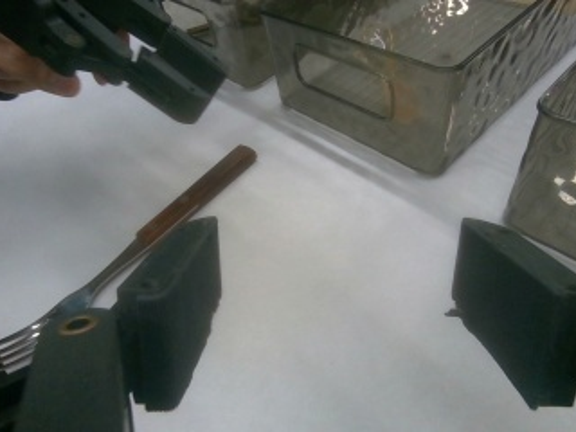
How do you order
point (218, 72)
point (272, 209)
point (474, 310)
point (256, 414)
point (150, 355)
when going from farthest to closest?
point (272, 209), point (218, 72), point (256, 414), point (474, 310), point (150, 355)

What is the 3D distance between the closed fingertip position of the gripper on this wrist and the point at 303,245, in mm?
120

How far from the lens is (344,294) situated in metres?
0.21

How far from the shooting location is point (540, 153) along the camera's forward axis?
17.1cm

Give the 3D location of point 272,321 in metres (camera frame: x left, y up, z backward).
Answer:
(0.008, -0.055, -0.204)

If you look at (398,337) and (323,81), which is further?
(323,81)

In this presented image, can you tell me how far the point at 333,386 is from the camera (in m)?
0.18

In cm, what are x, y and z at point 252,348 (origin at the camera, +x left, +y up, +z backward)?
(1.7, -6.7, -19.7)

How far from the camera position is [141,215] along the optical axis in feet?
0.89

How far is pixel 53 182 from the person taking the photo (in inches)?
12.21

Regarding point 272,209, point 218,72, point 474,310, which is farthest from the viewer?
point 272,209

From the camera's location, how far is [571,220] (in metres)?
0.18

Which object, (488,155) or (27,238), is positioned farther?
(27,238)

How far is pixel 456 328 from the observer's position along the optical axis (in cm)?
18.5

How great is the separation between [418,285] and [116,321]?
0.17 m

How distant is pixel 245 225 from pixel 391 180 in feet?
0.32

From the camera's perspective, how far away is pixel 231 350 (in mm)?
198

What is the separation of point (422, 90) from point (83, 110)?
1.026ft

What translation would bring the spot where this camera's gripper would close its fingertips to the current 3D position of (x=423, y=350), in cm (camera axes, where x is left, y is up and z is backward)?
(-5.2, -5.5, -7.0)

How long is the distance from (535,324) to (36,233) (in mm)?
302

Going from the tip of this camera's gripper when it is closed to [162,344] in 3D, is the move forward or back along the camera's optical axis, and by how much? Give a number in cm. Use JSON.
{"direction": "back", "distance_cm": 4.3}

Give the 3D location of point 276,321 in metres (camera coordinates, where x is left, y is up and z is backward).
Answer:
(0.006, -0.055, -0.204)

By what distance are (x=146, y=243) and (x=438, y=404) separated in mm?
183

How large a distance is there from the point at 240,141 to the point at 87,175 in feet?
0.40

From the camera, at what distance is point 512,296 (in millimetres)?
78

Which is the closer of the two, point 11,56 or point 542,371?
point 542,371

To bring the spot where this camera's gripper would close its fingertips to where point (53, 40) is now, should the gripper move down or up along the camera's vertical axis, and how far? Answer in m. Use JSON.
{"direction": "up", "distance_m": 0.086}
